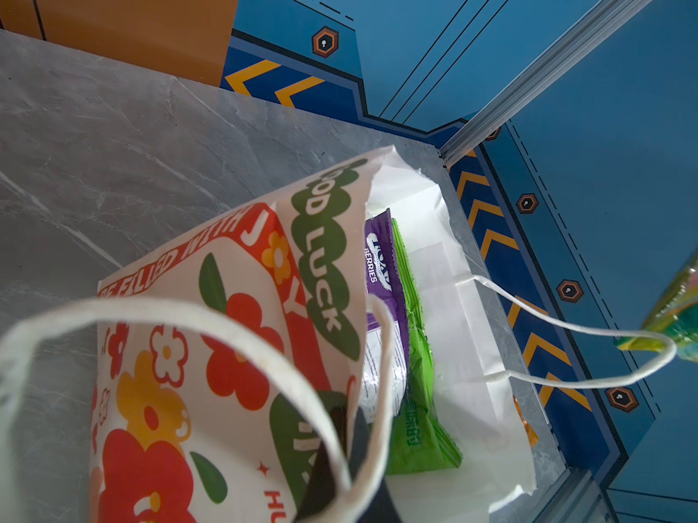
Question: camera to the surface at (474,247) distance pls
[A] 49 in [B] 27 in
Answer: [B]

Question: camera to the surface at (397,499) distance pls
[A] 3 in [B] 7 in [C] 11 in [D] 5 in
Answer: [B]

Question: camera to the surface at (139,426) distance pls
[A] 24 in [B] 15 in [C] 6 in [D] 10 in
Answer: [C]

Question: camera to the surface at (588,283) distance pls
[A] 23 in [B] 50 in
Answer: [A]

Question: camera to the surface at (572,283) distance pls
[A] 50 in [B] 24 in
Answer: [B]

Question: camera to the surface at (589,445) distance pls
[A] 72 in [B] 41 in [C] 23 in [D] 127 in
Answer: [C]

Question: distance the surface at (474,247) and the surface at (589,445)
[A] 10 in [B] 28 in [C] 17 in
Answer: [C]

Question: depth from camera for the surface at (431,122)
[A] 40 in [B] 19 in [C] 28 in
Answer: [C]

